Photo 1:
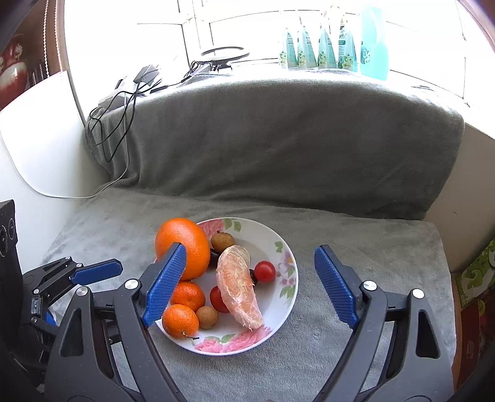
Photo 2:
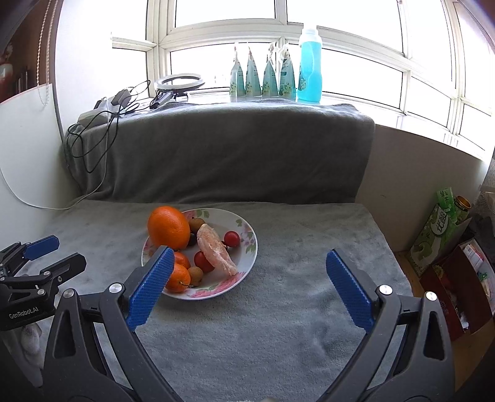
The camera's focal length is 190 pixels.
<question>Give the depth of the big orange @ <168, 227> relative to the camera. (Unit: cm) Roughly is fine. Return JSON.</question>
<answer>{"estimate_cm": 25}</answer>
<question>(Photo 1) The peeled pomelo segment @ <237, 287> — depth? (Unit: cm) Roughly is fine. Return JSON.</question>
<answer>{"estimate_cm": 16}</answer>
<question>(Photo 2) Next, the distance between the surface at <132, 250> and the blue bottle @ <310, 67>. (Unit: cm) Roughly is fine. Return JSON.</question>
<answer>{"estimate_cm": 70}</answer>
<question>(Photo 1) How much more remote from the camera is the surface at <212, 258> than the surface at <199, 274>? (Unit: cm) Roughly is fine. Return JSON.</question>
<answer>{"estimate_cm": 4}</answer>
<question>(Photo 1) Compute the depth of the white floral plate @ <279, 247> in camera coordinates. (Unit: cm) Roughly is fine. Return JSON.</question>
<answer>{"estimate_cm": 22}</answer>
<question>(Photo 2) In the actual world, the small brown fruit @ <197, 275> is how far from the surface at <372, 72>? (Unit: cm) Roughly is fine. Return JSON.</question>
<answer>{"estimate_cm": 137}</answer>
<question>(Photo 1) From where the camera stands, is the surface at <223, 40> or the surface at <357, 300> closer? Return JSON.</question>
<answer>{"estimate": "surface at <357, 300>"}</answer>
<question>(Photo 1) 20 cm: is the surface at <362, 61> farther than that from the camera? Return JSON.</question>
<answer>{"estimate": true}</answer>
